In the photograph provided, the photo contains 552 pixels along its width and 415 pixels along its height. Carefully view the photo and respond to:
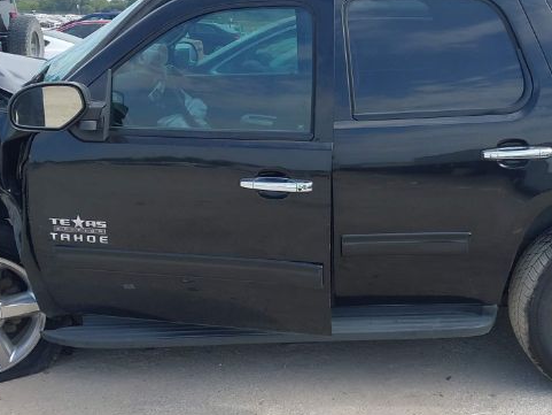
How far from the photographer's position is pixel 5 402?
3475 millimetres

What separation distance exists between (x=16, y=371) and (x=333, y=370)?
4.97 ft

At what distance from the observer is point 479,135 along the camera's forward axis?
308 cm

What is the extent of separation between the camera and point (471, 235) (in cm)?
316

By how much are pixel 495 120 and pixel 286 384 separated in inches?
61.3

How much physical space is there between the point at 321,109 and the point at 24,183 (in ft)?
4.39

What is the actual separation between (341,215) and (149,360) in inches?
53.6

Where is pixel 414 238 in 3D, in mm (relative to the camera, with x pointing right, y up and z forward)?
(596, -133, 3158)

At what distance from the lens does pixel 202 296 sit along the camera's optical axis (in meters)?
3.31

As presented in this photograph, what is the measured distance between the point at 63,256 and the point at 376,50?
1.65m

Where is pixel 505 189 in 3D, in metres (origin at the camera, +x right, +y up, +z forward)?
(0.98, 0.08, 3.10)

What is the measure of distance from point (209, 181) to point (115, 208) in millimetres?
435

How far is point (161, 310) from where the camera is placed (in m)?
3.38

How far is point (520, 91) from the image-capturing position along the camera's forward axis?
3139mm

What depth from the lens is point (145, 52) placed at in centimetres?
323

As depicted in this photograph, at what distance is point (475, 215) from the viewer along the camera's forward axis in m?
3.13

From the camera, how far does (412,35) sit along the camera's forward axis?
3207mm

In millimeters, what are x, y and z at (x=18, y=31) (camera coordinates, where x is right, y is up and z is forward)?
(-4340, 2977, 12708)
